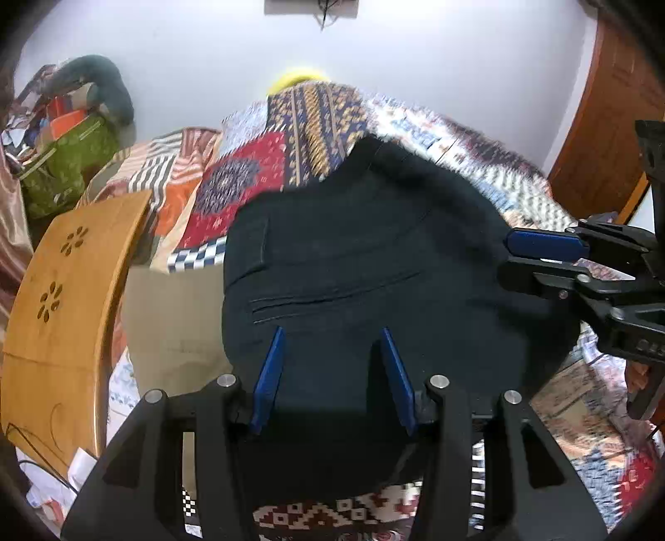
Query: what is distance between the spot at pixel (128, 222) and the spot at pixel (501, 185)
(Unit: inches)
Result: 24.3 inches
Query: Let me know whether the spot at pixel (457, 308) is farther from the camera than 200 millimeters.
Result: no
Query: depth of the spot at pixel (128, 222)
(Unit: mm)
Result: 320 millimeters
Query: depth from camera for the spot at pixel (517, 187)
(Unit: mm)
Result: 340 millimeters
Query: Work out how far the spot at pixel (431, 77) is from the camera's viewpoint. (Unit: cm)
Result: 99.8 centimeters
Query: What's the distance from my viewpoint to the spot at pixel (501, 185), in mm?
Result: 331 millimeters
